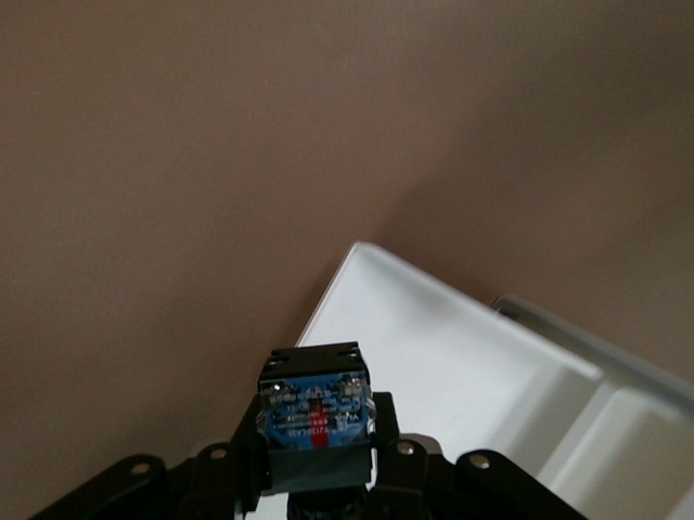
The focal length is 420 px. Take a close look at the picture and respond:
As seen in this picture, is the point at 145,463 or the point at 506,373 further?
the point at 506,373

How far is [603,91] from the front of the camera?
36.6 centimetres

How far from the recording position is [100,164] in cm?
32.4

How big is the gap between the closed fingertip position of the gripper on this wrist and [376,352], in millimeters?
142

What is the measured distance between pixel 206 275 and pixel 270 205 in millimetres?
80

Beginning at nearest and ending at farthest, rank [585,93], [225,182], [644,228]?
[225,182]
[585,93]
[644,228]

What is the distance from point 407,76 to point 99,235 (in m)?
0.281

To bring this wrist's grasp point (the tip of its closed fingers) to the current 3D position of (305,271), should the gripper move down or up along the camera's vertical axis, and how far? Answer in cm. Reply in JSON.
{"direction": "up", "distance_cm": 5.1}

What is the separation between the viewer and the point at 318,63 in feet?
1.084

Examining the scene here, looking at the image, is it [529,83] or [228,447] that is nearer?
[228,447]

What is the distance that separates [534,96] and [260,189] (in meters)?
0.246

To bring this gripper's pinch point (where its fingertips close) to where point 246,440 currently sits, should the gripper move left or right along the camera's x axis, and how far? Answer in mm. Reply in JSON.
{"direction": "left", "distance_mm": 20}

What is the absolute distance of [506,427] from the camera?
0.324m

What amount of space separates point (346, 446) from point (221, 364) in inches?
10.67

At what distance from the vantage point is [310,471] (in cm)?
12.8

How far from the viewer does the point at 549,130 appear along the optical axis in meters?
0.367

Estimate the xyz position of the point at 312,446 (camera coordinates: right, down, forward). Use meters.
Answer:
(-0.011, 0.056, 0.127)

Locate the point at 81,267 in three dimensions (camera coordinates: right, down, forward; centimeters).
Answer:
(-21.8, 0.4, 33.8)

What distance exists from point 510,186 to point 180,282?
29.8 cm

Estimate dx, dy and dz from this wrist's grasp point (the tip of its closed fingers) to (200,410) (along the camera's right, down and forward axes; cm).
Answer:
(-12.4, 7.4, 21.4)

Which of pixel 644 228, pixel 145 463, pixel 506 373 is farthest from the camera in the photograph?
pixel 644 228

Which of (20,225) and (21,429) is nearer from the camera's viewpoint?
(20,225)

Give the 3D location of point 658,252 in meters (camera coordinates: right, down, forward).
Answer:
(0.303, -0.009, 0.408)

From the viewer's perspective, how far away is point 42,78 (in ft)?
1.006

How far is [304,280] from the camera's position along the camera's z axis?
0.366 m

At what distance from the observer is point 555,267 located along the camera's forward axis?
39.6 centimetres

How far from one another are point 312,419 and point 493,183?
304 mm
